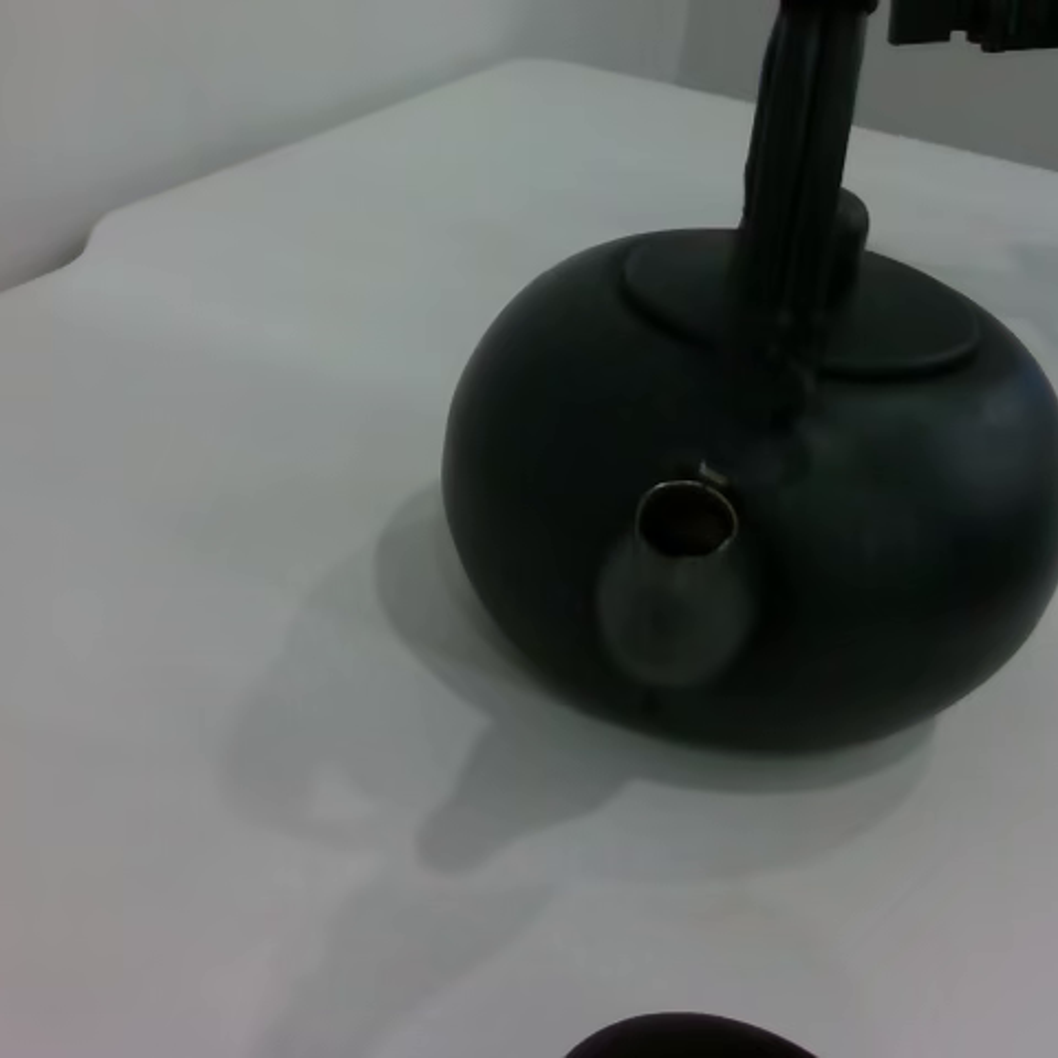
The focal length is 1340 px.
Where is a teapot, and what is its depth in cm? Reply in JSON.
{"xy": [803, 532], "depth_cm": 24.0}
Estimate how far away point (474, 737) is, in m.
0.286
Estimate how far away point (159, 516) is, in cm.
35.0
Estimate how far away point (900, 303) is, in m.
0.271
